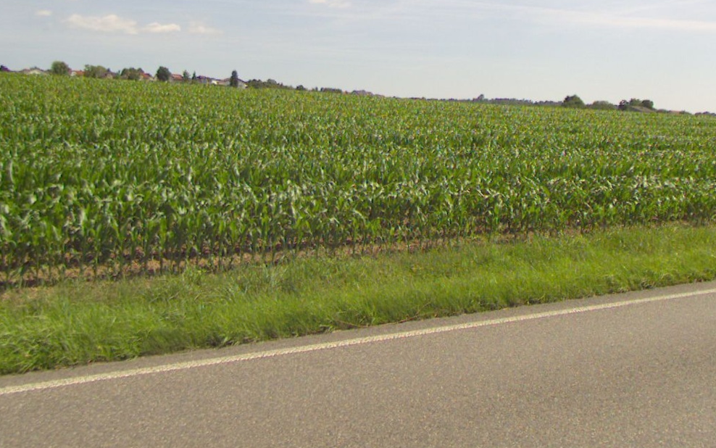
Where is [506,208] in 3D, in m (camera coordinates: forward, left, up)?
(12.55, -2.54, 0.28)

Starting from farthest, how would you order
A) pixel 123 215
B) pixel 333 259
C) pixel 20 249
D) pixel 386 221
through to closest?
pixel 386 221 > pixel 333 259 > pixel 123 215 > pixel 20 249

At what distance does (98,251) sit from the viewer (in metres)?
2.32

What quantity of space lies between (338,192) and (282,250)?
1.97 m

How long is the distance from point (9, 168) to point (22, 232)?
8.1 inches

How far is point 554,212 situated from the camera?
1322 cm

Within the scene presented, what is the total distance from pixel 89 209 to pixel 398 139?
1941 cm

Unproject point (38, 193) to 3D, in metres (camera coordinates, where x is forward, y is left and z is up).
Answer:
(2.28, 1.05, 0.10)

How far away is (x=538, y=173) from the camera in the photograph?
53.6 ft

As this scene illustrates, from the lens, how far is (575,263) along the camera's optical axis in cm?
901

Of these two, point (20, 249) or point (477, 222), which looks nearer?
point (20, 249)

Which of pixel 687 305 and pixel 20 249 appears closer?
pixel 20 249

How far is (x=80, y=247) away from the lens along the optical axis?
2.32 m

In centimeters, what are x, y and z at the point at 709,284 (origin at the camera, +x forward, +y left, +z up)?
(878, -411, -65)

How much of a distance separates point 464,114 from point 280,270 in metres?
29.7

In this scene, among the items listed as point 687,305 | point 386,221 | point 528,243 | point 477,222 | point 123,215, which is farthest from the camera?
point 477,222

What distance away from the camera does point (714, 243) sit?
11297 millimetres

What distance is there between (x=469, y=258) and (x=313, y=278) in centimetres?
265

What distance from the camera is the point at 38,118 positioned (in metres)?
2.23

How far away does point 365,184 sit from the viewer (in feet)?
40.4

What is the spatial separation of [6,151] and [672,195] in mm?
14874

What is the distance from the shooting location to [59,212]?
226cm

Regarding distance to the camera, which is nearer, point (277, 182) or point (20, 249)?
point (20, 249)
